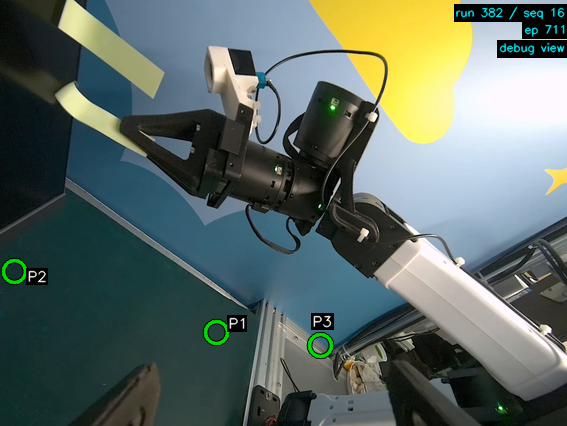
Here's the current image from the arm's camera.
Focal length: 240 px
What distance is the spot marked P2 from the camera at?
That's 31.1 centimeters.
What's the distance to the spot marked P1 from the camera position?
49.3 centimeters, roughly.
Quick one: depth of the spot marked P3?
Somewhere near 73.5 centimeters.
